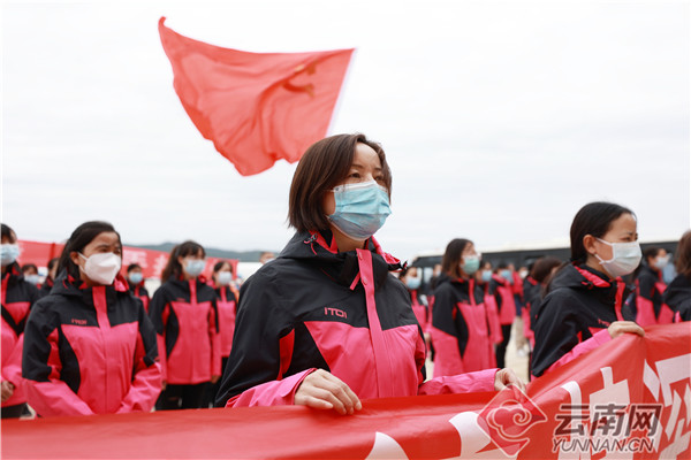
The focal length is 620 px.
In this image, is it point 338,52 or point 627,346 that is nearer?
point 627,346

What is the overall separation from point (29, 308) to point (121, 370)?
233cm

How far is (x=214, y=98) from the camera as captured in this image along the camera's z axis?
534cm

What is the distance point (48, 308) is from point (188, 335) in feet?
10.7

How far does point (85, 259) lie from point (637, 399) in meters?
3.14

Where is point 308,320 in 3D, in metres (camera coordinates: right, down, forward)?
(-0.11, 0.28, 1.88)

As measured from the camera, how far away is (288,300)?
1897mm

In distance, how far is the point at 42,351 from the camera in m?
3.48

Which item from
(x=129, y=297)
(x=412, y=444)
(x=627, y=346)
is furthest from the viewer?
(x=129, y=297)

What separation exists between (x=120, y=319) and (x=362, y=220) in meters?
2.29

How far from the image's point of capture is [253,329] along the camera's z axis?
1.84 m

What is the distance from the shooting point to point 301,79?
6340 millimetres

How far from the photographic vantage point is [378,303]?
2.05 metres

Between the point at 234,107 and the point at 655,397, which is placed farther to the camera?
the point at 234,107

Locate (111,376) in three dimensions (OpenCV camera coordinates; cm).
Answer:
(-139, 87, 367)

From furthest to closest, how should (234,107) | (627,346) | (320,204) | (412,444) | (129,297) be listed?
(234,107) > (129,297) > (627,346) > (320,204) > (412,444)

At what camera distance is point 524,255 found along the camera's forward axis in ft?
64.7

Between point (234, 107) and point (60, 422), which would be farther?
point (234, 107)

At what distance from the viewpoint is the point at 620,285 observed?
328 centimetres

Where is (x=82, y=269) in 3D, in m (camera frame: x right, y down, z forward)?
(-1.62, 0.25, 3.81)

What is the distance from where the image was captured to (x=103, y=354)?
3.65m

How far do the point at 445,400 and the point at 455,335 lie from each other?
14.6ft

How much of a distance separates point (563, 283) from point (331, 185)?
1713 mm
